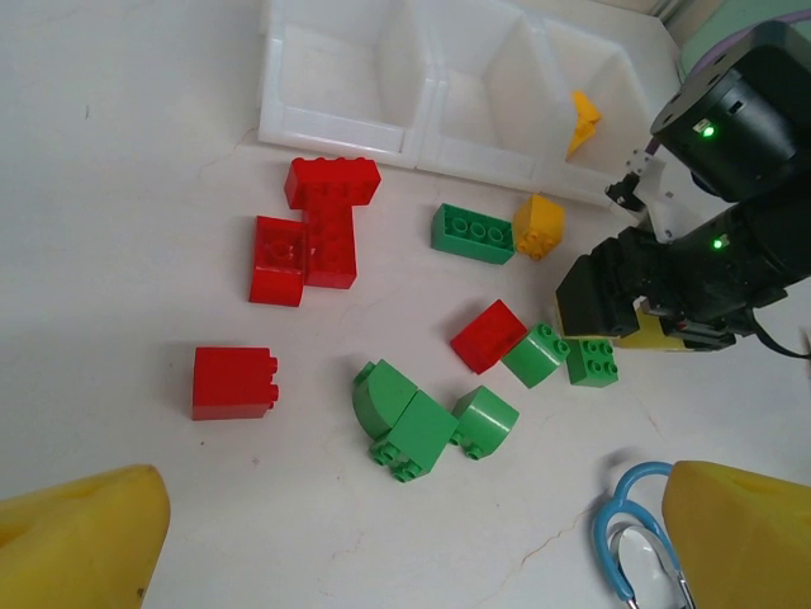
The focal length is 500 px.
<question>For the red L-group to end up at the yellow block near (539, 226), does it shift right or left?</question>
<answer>Right.</answer>
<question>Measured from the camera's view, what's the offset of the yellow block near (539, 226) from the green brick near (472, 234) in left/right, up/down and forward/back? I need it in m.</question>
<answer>0.058 metres right, 0.009 metres up, 0.022 metres forward.</answer>
